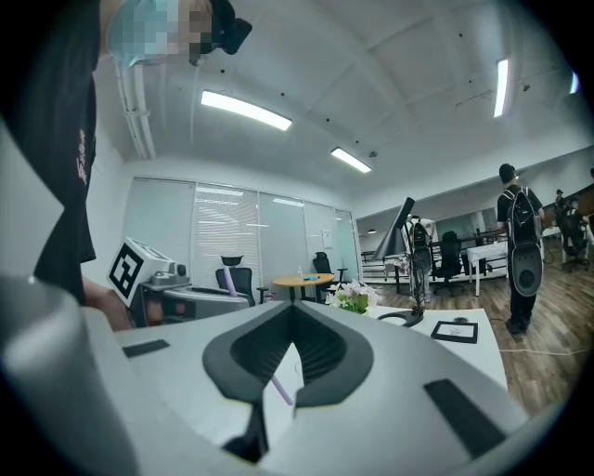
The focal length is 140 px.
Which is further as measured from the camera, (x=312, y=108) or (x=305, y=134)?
(x=305, y=134)

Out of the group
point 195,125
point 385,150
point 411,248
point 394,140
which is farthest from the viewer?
point 385,150

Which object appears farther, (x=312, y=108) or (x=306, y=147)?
(x=306, y=147)

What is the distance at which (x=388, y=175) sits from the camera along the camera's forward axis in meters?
3.575

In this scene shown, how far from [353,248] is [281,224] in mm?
2397

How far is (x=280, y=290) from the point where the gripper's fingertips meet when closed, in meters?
2.602

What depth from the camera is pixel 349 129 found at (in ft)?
8.800

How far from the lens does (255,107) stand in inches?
53.18

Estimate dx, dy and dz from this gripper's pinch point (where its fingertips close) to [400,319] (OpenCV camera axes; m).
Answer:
(0.445, 0.300, 0.356)

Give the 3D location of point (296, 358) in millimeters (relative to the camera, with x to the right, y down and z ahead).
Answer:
(-1, 379, 353)

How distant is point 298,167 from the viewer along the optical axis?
3.370m

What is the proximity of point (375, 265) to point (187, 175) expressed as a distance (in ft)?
18.927

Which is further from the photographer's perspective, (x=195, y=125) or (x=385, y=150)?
(x=385, y=150)

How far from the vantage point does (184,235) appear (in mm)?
1789

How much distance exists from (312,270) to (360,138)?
3.419 m

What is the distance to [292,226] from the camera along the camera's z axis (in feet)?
9.661

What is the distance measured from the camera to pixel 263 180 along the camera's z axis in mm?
2758

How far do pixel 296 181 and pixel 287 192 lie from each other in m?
0.458

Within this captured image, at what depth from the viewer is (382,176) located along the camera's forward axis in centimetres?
370.2

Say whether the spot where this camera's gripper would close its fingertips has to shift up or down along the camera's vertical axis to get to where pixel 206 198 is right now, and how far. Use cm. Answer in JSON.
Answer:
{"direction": "up", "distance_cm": 67.5}

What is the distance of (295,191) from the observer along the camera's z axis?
3.191 m

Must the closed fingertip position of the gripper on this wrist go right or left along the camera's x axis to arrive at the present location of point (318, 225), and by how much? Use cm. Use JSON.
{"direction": "right", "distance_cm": 54.2}

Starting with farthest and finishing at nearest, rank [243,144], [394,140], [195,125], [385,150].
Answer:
[385,150], [394,140], [243,144], [195,125]

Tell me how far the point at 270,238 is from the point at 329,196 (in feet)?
7.164

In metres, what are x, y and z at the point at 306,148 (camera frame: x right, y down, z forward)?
(0.236, -2.068, 3.012)

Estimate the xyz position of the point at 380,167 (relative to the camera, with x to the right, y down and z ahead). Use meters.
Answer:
(2.593, -2.091, 3.709)

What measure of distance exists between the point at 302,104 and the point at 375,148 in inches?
94.25
